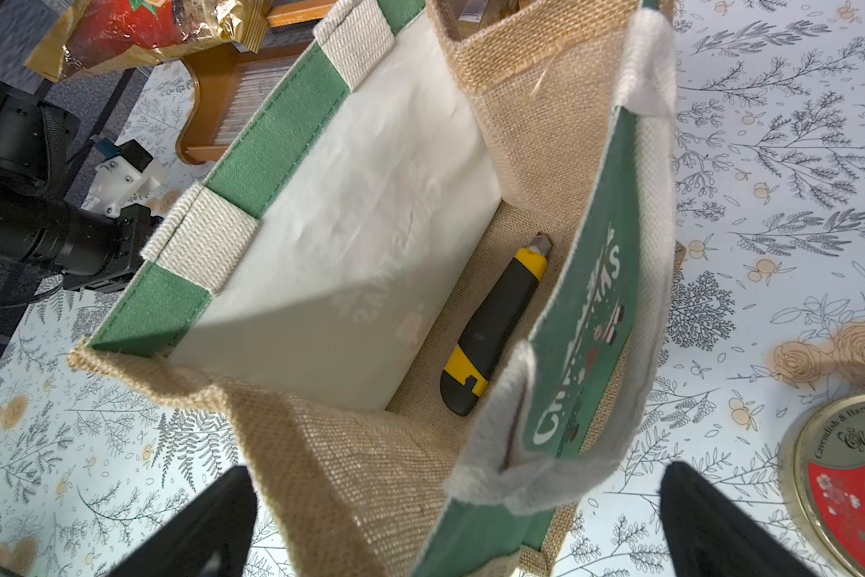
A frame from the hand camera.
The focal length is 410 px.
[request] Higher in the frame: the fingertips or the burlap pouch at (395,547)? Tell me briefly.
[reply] In the frame, the fingertips appear higher than the burlap pouch at (395,547).
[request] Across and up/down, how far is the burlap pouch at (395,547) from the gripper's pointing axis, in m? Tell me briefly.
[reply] Go 0.019m left and 0.048m down.
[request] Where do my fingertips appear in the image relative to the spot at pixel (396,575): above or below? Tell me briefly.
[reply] In the image, the fingertips are above the spot at pixel (396,575).
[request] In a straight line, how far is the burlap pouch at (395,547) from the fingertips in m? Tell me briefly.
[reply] The burlap pouch at (395,547) sits 0.054m from the gripper's fingertips.
